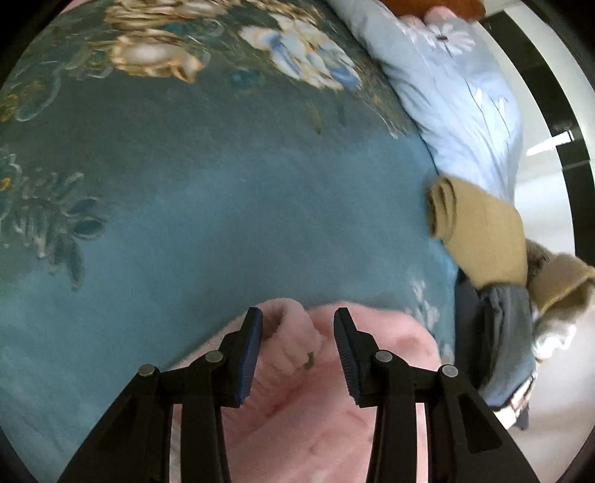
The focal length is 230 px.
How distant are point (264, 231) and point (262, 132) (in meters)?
0.084

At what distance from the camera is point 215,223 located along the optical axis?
0.448 ft

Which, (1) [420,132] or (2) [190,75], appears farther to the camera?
(1) [420,132]

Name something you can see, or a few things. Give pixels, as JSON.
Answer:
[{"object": "fluffy pink garment", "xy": [335, 416]}]

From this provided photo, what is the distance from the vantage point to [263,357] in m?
0.118

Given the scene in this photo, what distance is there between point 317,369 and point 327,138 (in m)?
0.201

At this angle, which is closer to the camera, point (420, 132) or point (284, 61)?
point (284, 61)

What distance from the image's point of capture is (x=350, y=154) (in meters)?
0.215

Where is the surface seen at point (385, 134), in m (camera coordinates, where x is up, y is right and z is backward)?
(0.165, 0.122, -0.263)

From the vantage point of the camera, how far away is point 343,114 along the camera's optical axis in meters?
0.224

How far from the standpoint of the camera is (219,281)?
133 millimetres

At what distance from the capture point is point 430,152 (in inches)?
13.23

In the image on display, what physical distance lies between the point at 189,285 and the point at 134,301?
0.117 feet

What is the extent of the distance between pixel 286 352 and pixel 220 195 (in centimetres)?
10.7

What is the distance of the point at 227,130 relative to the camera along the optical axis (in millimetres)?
149

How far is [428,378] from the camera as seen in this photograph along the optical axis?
0.221 feet

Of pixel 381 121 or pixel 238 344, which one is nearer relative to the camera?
pixel 238 344

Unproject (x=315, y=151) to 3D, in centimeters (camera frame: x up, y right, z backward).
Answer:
(9.5, 1.7, -19.1)
